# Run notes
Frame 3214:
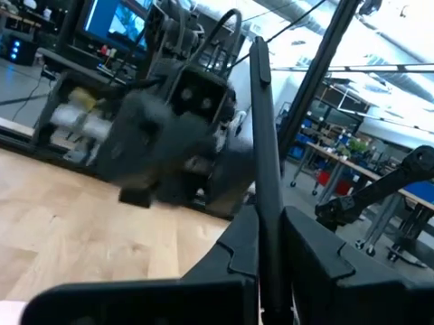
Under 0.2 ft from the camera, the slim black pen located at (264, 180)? No.
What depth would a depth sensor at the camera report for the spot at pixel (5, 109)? 10.6 ft.
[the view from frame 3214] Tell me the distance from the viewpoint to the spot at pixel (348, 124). 17.4 ft.
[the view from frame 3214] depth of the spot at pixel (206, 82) 0.8 ft.
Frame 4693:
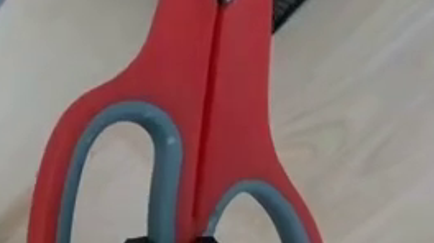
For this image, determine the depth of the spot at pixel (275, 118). 0.9 ft.
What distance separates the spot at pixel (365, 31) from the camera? 0.9 ft.
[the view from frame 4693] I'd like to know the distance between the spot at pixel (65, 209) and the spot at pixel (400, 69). 0.7 ft.
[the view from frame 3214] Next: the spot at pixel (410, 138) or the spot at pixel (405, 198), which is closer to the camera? The spot at pixel (405, 198).
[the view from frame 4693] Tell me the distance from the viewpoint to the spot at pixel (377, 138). 1.0 ft.
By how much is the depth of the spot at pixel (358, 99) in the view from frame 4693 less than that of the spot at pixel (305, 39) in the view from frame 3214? 14.4 ft.
